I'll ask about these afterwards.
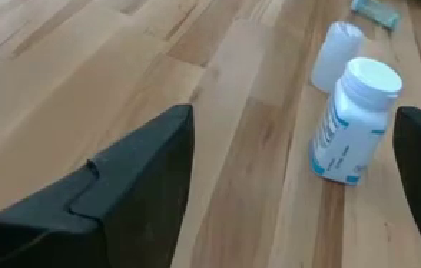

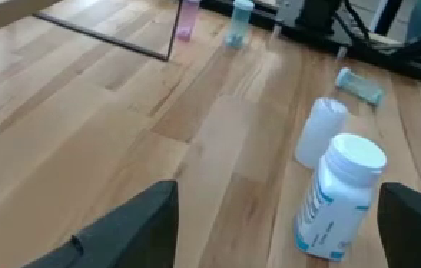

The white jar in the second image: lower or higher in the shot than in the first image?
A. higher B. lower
B. lower
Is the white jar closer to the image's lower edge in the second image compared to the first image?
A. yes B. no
A. yes
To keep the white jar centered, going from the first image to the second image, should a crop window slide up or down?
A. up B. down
B. down
